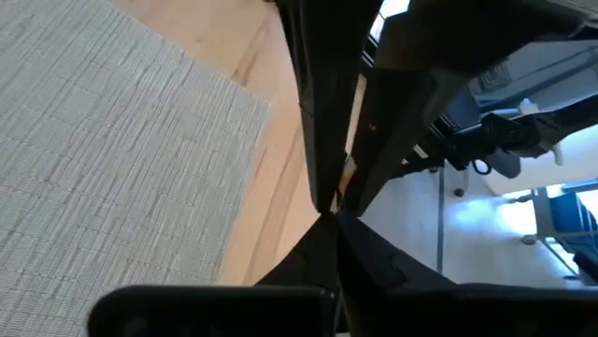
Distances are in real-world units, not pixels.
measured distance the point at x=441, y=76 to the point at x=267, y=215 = 24.2 centimetres.
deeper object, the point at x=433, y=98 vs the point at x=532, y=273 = The point at x=532, y=273.
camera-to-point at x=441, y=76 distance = 8.8 centimetres.
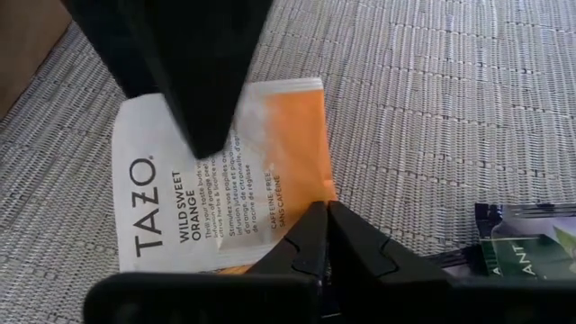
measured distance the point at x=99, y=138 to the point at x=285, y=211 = 14.4 centimetres.
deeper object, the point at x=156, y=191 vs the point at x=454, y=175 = The point at x=454, y=175.
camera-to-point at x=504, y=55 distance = 19.9 centimetres.
